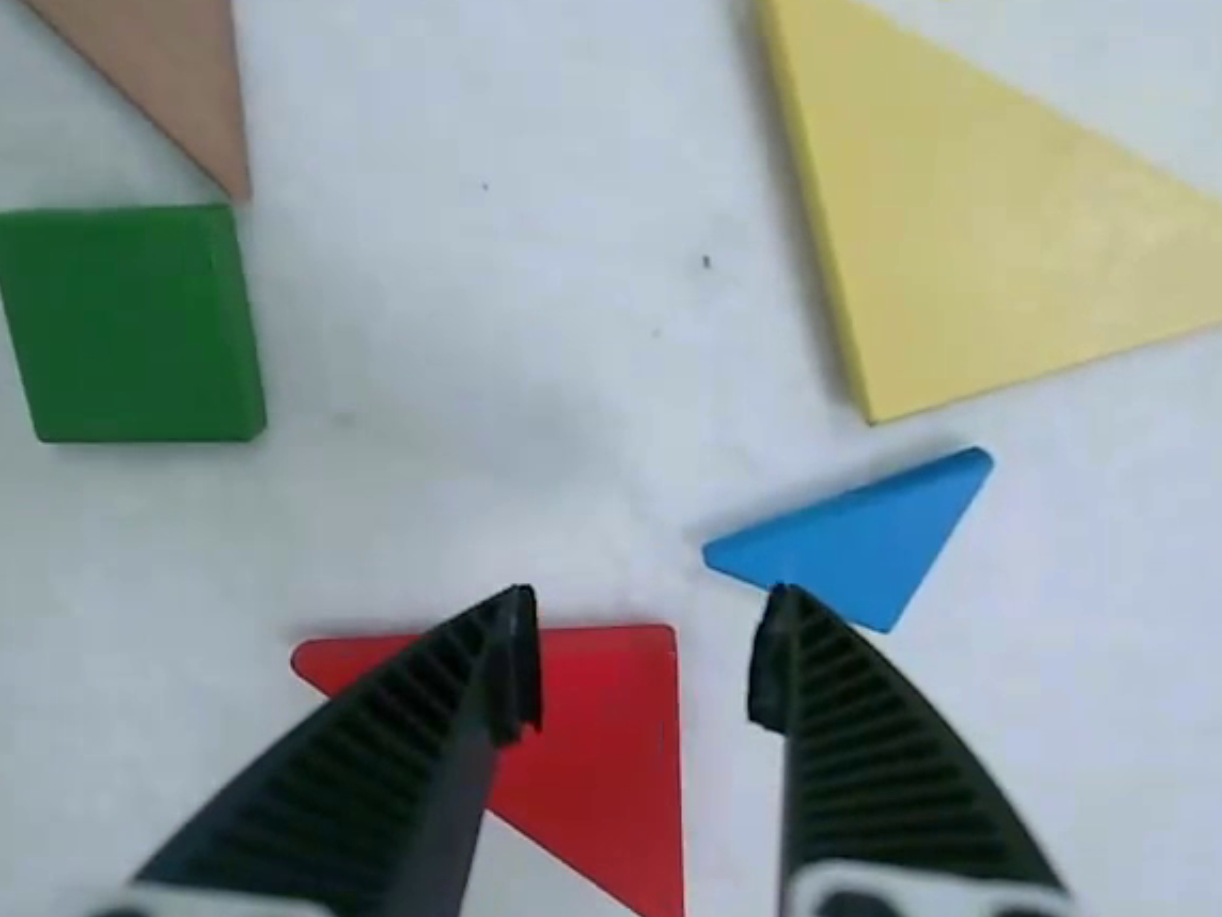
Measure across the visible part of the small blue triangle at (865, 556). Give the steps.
Physical span ~ 2.5 cm
Edge pixels: (842, 491), (891, 628)
Span in pixels = sqrt((891 - 842)**2 + (628 - 491)**2) = 145 px
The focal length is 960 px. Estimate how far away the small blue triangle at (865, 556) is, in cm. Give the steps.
Distance = focal length * physical span / span in pixels = 960 * 2.5 / 145 = 16.6 cm
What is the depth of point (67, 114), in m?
0.142
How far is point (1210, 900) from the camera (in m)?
0.192
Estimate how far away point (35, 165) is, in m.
0.145
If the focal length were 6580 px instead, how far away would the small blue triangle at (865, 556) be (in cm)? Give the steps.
Distance = focal length * physical span / span in pixels = 6580 * 2.5 / 145 = 113.4 cm
